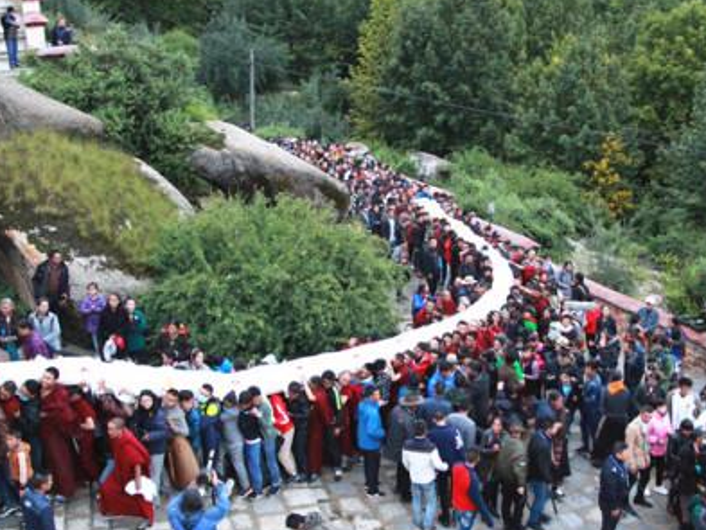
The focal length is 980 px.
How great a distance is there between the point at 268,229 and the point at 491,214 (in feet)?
35.4

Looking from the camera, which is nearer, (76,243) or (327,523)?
(327,523)

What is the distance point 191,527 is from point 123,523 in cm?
231

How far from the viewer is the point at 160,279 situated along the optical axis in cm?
1318

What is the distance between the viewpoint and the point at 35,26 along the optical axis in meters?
21.2

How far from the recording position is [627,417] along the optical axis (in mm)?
10430

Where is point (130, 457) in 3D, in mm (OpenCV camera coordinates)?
(-2017, 1748, 9202)

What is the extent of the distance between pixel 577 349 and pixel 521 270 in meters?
3.61

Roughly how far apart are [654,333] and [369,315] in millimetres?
3938

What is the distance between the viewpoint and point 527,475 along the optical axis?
967cm

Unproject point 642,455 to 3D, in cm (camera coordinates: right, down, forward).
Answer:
(299, 197, 1000)

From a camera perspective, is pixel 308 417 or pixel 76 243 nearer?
pixel 308 417

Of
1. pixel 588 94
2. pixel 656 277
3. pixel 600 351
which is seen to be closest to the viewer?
pixel 600 351

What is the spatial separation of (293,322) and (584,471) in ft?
13.3

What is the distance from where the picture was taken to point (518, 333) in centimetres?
1260

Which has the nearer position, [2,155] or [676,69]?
[2,155]

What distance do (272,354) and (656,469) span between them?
4.64 meters

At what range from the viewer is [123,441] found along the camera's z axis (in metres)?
9.12

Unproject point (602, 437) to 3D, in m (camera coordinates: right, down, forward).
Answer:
(2.79, 1.93, 10.86)

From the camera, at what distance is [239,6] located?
44.5 m

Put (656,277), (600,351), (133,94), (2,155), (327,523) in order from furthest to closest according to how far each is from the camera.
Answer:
(656,277), (133,94), (2,155), (600,351), (327,523)

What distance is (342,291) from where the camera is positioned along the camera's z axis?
12890 mm

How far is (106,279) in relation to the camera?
13.0 metres
